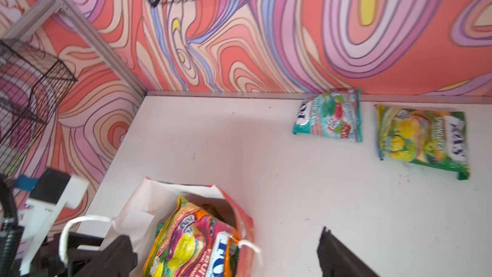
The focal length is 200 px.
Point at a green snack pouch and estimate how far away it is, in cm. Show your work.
Position in the image: (420, 136)
Endpoints: (420, 164), (425, 110)
Apparent size = sqrt((425 - 420)^2 + (164 - 110)^2) = 54 px
Real size ≈ 11.4 cm
Distance from the camera = focal length * real size / apparent size = 200 * 11.4 / 54 = 42.2 cm
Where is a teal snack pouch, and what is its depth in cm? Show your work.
Position in the image: (329, 113)
Endpoints: (326, 93), (327, 136)
Apparent size = sqrt((327 - 326)^2 + (136 - 93)^2) = 43 px
Real size ≈ 10.2 cm
Distance from the camera = focal length * real size / apparent size = 200 * 10.2 / 43 = 47.4 cm
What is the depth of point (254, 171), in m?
0.520
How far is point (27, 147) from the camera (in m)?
0.439
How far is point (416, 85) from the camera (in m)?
0.487
